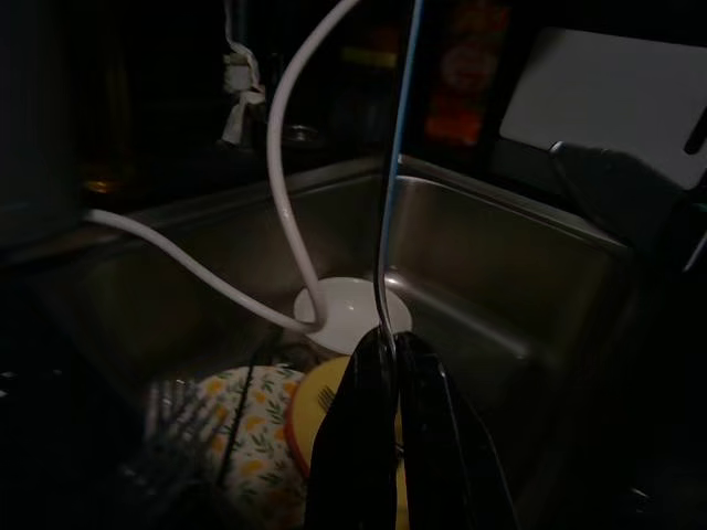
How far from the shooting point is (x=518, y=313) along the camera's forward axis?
1.978ft

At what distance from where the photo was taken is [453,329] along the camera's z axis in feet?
2.03

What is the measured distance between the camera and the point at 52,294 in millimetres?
303

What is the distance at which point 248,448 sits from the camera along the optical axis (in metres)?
0.41

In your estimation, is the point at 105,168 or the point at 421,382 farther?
the point at 105,168

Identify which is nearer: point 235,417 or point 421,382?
point 421,382

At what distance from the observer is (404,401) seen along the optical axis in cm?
8.7

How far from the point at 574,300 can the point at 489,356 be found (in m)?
0.13

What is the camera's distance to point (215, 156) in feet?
1.56

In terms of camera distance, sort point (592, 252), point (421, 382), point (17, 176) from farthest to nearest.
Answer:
point (592, 252)
point (17, 176)
point (421, 382)

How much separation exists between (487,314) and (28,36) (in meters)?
0.56

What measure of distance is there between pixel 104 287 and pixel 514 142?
0.68 m

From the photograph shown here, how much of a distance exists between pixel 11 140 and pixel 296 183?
0.894ft

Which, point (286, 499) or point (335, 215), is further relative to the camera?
point (335, 215)

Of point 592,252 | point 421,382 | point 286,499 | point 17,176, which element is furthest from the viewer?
point 592,252

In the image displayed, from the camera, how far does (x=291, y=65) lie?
14.74 inches

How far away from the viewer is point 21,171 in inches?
11.10

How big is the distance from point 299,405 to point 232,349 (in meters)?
0.12

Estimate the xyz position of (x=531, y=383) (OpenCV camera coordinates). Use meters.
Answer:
(0.215, 0.143, 0.550)

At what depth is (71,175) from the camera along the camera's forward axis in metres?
0.32

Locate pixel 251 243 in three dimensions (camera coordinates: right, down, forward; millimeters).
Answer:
(-115, -27, 478)

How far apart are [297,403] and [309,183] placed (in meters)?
0.24

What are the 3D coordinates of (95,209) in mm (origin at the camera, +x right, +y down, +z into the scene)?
(-208, -47, 348)
